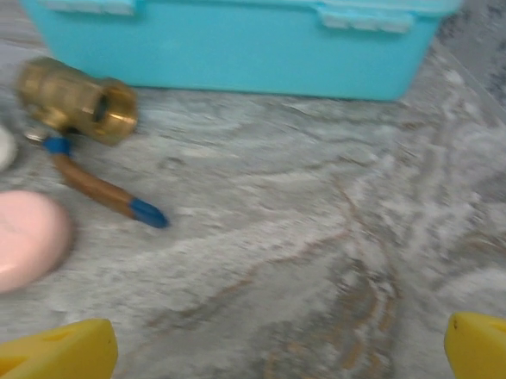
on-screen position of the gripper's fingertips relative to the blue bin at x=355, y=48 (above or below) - below
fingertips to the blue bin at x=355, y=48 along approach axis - 16 centimetres
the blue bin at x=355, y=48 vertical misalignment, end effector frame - 7 centimetres up
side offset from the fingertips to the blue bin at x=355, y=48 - 5 centimetres right
